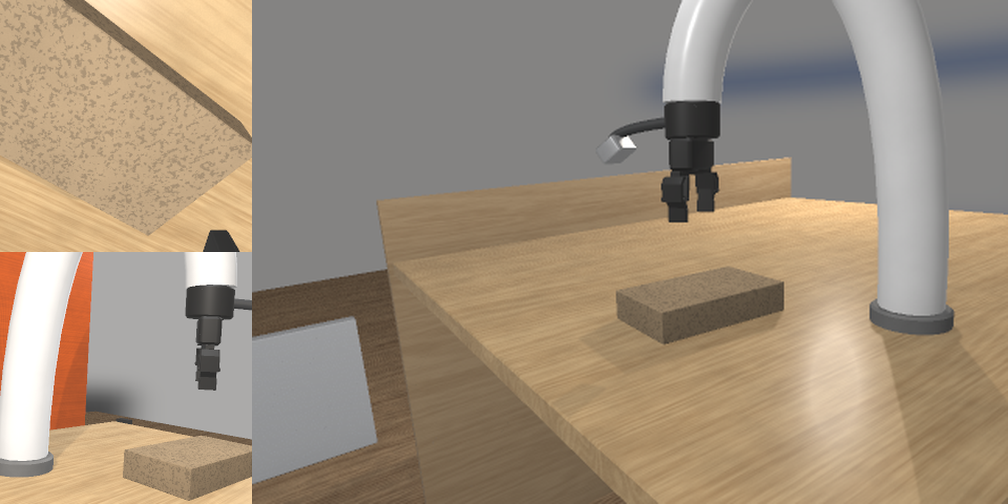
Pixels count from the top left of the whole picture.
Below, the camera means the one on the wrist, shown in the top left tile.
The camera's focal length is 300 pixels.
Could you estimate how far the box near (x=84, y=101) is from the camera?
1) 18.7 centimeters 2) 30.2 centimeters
1) 18.7 centimeters
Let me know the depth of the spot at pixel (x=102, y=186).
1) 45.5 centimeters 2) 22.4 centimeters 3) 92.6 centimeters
2) 22.4 centimeters
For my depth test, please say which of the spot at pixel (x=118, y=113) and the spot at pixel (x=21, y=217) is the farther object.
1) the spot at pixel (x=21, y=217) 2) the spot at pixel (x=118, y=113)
1) the spot at pixel (x=21, y=217)
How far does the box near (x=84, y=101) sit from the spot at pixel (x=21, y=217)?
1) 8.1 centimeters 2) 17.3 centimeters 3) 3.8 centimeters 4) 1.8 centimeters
2) 17.3 centimeters
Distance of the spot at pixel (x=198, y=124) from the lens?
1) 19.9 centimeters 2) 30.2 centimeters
1) 19.9 centimeters
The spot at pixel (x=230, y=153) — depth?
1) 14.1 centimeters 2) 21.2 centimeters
2) 21.2 centimeters
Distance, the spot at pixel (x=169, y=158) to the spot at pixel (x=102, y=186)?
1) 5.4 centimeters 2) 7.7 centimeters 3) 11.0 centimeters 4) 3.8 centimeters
1) 5.4 centimeters
